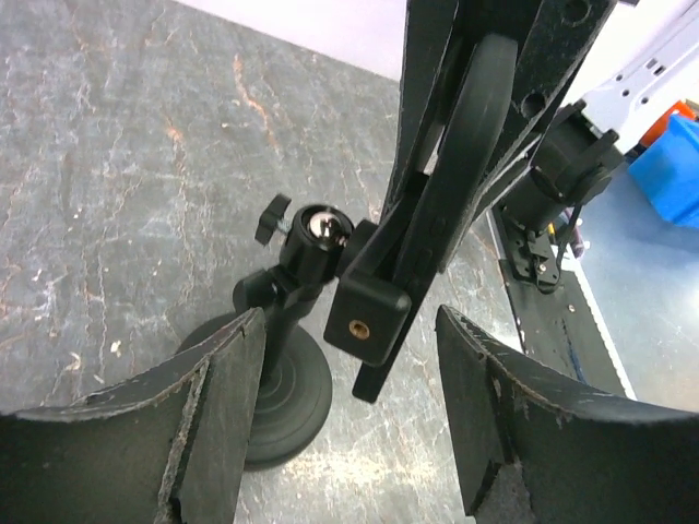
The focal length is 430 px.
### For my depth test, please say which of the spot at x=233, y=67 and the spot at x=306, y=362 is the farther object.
The spot at x=233, y=67, it's more distant.

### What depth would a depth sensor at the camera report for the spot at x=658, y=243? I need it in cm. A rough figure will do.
Around 66 cm.

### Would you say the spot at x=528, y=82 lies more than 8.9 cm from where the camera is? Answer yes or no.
yes

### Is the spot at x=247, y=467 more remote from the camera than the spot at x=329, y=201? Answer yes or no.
no

